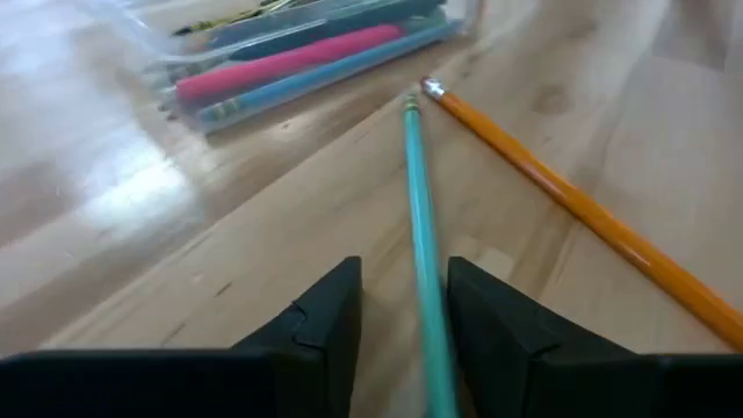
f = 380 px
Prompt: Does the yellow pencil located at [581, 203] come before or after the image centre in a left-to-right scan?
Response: After

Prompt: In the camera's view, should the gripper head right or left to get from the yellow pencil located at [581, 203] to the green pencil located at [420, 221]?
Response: Left

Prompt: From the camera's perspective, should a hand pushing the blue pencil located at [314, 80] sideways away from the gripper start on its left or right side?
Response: Right

